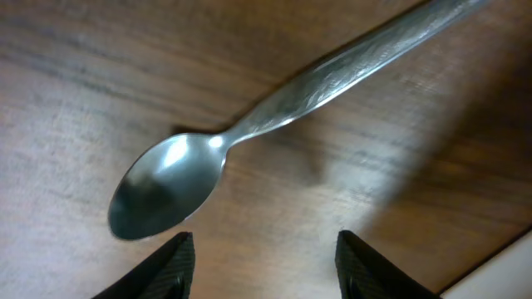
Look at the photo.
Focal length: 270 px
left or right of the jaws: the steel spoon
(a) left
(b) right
a
